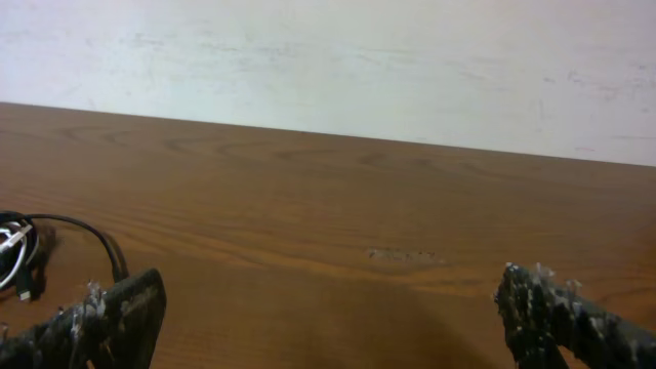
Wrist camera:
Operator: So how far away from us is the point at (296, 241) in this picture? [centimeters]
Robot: 37 centimeters.
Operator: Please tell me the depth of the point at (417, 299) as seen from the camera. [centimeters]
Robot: 31 centimeters.
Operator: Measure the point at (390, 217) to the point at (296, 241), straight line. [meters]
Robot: 0.12 meters.
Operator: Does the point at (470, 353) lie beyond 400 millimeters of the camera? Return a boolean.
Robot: False
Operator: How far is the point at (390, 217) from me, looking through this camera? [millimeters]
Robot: 411 millimeters.
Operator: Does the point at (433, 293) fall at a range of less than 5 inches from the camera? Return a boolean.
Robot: False
